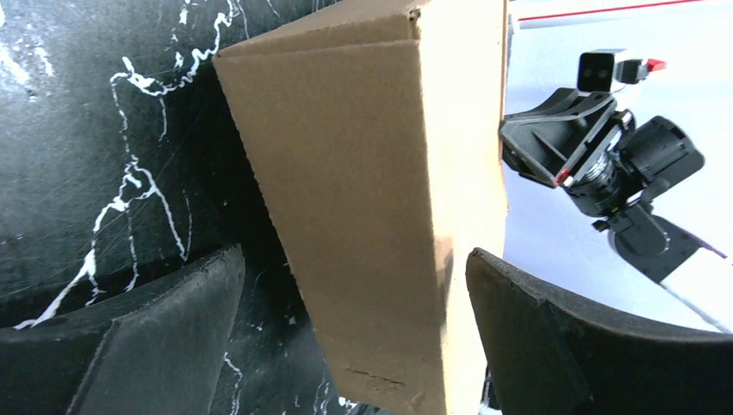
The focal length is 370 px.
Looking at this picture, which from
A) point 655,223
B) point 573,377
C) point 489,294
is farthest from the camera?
point 655,223

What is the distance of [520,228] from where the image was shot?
2.371 feet

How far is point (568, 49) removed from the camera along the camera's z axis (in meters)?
0.667

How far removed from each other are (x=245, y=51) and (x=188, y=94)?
37 mm

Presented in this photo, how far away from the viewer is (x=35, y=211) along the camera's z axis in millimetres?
96

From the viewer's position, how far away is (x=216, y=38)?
5.35 inches

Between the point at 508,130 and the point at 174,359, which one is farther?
the point at 508,130

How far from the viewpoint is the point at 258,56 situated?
4.09 inches

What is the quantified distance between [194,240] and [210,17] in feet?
0.267

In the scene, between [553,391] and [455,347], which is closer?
[553,391]

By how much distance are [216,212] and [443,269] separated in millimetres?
89

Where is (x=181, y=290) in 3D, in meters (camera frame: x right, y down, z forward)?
(-0.047, 0.021, 0.098)

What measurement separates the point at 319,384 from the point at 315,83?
0.196m

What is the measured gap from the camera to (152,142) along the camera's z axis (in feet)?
0.396

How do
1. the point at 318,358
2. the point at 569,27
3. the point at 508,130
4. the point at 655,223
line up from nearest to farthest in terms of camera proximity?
the point at 318,358 → the point at 508,130 → the point at 655,223 → the point at 569,27

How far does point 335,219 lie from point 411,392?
0.094 meters

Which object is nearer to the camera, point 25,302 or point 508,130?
point 25,302

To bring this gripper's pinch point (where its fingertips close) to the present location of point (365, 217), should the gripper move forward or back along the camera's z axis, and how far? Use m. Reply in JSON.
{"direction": "back", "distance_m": 0.028}

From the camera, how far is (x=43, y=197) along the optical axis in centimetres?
9.7

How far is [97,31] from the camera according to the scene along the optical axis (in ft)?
0.336

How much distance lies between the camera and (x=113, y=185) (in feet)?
0.366

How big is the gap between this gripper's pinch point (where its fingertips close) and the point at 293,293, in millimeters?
64

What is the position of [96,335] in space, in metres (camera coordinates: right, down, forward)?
(-0.047, 0.022, 0.066)

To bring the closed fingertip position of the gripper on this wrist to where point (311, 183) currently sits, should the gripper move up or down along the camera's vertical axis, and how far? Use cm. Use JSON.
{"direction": "up", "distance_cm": 2.7}

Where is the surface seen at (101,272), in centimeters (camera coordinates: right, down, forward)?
(-7.8, 1.9, 11.2)

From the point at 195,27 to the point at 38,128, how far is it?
0.198 feet

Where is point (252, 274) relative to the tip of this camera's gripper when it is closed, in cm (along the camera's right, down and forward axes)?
(-4.6, 1.1, 2.0)
